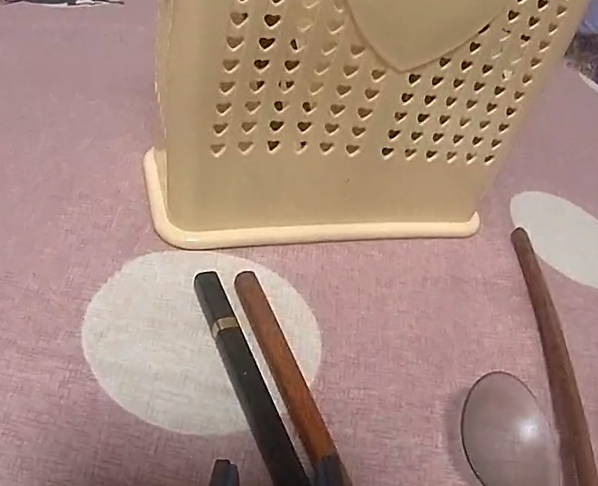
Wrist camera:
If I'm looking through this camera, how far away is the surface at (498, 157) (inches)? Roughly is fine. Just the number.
8
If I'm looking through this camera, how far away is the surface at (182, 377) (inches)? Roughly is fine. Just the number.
6
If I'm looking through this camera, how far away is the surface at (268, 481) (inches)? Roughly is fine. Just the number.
5
